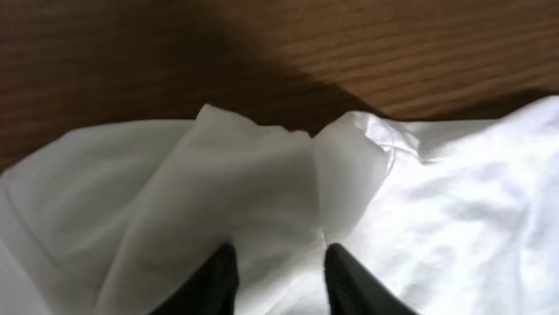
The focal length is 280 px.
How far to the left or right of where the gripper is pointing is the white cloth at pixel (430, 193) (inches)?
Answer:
right 2.9
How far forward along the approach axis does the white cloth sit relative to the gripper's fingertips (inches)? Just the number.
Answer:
1.7
